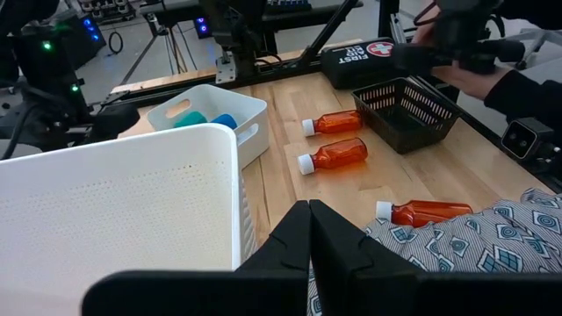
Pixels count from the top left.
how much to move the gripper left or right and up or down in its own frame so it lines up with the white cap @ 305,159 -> 2.2 centimeters to the right, then 9.1 centimeters down
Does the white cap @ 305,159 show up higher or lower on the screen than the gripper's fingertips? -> higher
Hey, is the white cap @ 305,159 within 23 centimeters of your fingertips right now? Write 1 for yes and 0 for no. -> 0
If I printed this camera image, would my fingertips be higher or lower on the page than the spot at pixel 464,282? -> higher
